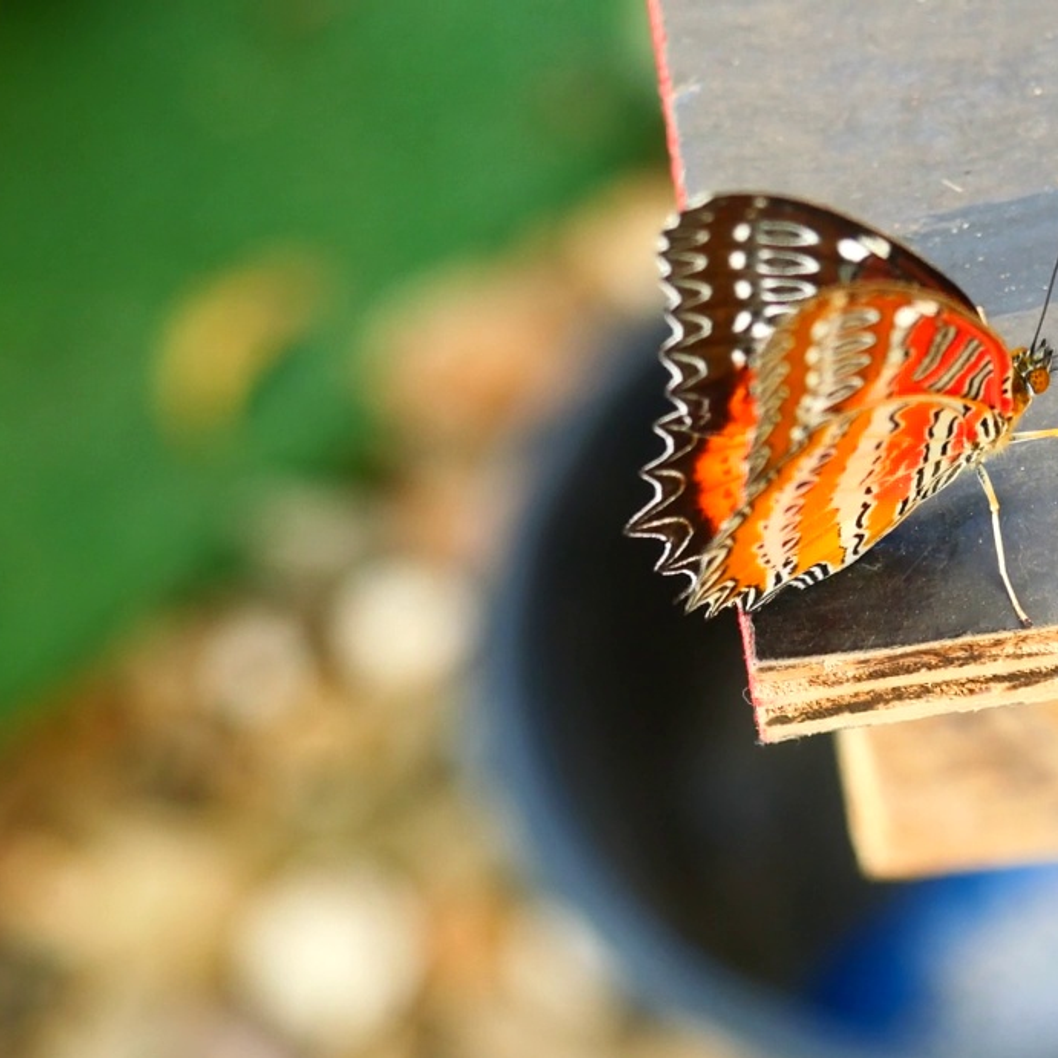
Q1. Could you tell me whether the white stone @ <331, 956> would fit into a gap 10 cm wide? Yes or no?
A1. yes

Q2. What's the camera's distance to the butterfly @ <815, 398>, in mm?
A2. about 354 mm

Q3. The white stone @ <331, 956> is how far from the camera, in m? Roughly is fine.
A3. about 0.76 m

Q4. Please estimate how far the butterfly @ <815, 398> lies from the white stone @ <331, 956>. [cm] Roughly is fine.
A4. about 44 cm

